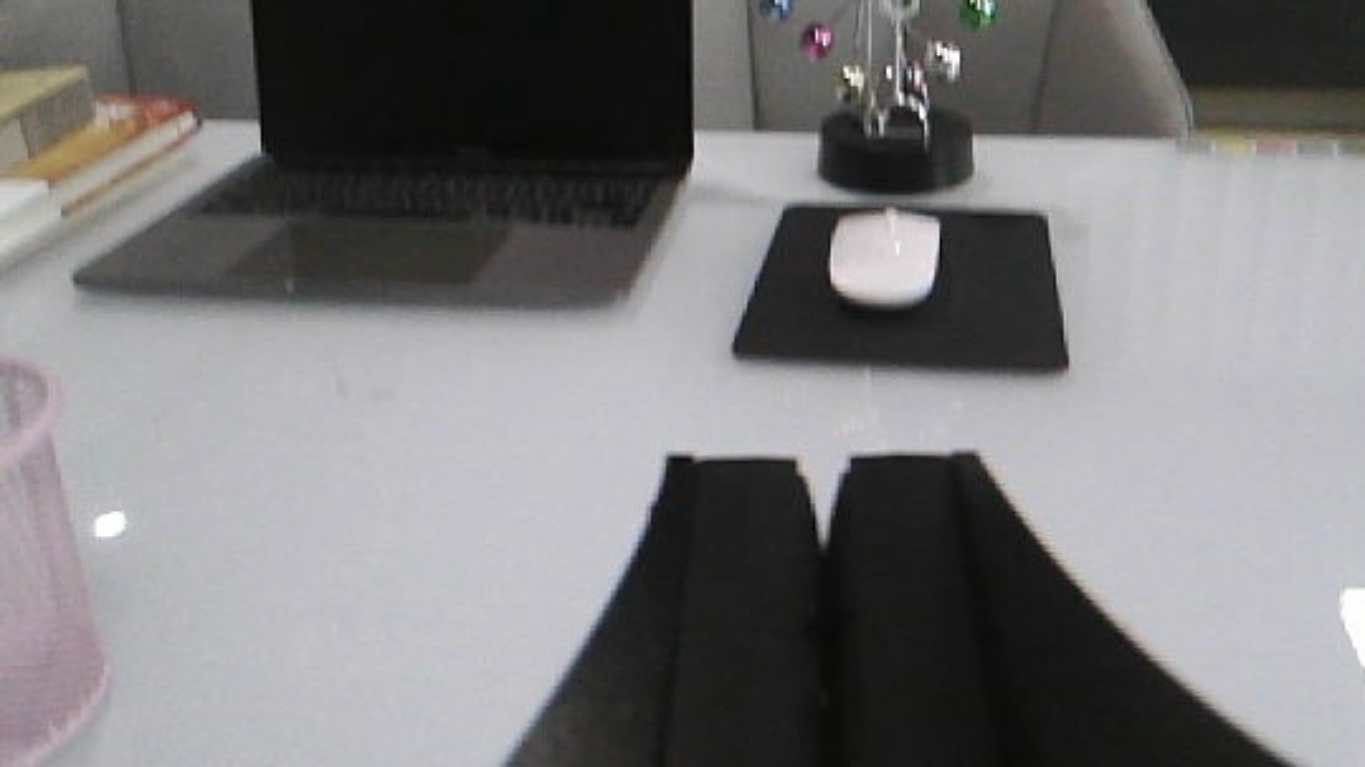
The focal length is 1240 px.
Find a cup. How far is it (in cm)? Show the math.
Pixel: (54, 664)
Endpoints: (54, 380), (54, 750)
Size in the image = 750 - 380 = 370 px
Actual size ≈ 11.1 cm
Depth = focal length * actual size / size in the image = 1240 * 11.1 / 370 = 37.2 cm
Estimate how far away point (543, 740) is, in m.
0.078
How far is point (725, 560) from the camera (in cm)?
9.7
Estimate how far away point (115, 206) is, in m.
0.793
